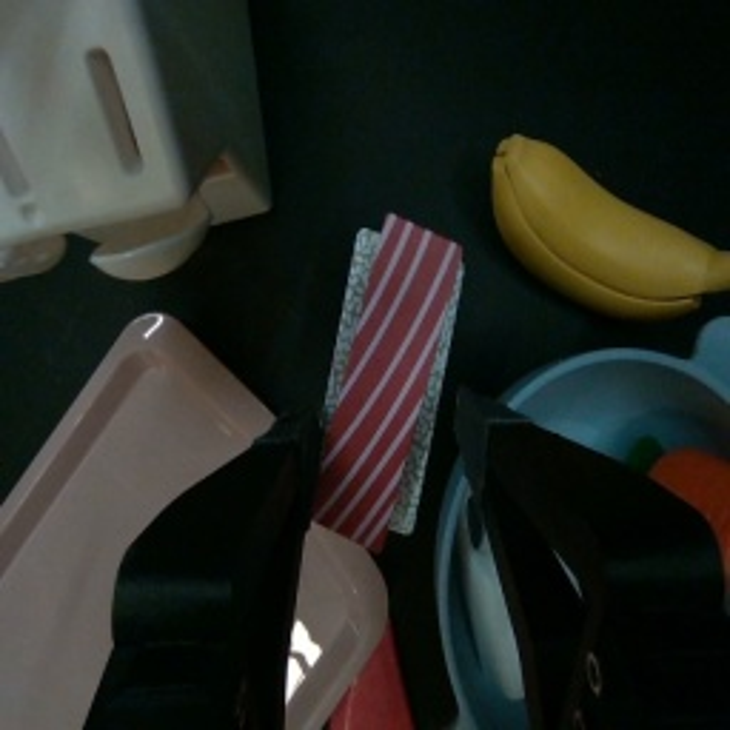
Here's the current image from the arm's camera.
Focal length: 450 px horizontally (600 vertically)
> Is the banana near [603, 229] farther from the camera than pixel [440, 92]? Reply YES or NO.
NO.
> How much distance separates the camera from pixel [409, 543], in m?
0.190 m.
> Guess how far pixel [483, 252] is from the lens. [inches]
7.4 in.
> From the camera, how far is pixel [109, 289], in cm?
19.5 cm.
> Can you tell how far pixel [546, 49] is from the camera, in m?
0.188 m.
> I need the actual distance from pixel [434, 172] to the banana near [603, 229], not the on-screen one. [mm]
68 mm.
